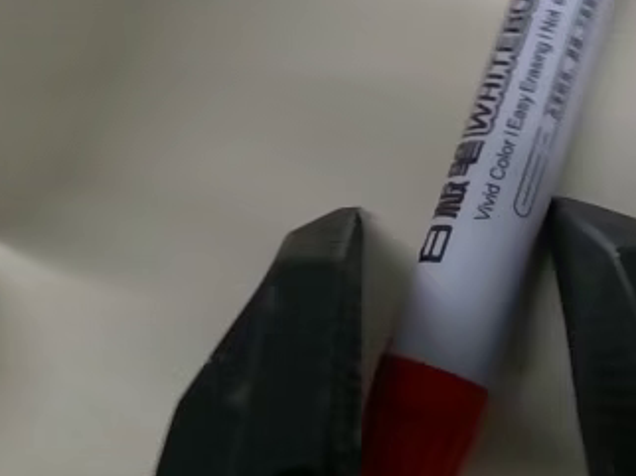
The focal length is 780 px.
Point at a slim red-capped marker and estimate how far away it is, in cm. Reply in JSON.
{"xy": [429, 390], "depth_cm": 8.9}
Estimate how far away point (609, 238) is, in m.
0.082
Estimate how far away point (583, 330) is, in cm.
8.1
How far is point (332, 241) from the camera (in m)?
0.085
